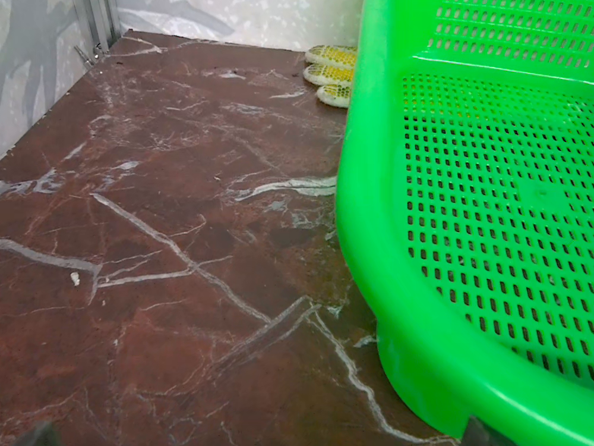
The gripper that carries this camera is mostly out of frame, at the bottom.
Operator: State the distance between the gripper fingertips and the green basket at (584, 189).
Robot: 28.2 cm
